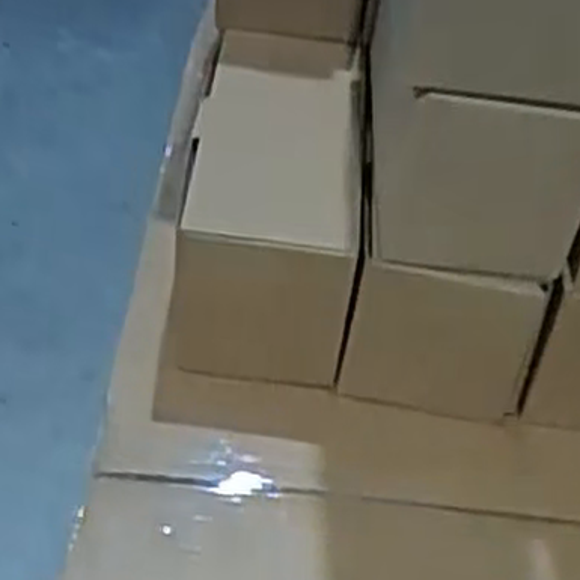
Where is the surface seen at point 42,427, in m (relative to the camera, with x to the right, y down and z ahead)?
(-0.355, 0.198, 1.621)

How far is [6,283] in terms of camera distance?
184.8 centimetres

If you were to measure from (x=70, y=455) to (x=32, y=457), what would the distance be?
52mm

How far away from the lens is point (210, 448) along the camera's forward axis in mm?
579

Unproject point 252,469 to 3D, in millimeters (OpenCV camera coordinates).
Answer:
(-19, 91, 572)

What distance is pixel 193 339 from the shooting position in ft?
2.03

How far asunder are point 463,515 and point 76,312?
1331 mm

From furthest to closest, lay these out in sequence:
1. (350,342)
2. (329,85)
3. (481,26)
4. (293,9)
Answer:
(293,9) → (329,85) → (350,342) → (481,26)

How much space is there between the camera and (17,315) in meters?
1.81

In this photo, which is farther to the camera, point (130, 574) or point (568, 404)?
point (568, 404)

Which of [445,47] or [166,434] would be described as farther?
[166,434]

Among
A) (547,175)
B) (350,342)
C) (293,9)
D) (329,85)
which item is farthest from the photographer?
(293,9)

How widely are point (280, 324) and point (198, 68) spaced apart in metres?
0.30

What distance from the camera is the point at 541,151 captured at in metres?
0.52

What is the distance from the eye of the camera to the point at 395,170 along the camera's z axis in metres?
0.54

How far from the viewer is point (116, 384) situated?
59.2 centimetres

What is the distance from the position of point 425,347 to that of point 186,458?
0.14m

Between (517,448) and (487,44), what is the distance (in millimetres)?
238

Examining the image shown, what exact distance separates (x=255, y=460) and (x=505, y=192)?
7.20 inches

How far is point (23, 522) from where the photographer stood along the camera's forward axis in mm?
1495

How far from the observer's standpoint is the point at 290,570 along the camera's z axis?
1.737 ft

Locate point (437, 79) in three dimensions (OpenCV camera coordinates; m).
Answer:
(0.063, -0.090, 0.493)

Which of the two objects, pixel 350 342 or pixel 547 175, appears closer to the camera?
pixel 547 175
